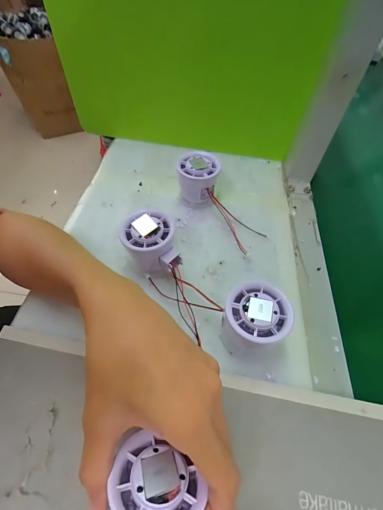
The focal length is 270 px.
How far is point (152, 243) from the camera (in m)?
0.272
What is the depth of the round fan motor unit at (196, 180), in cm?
37.3
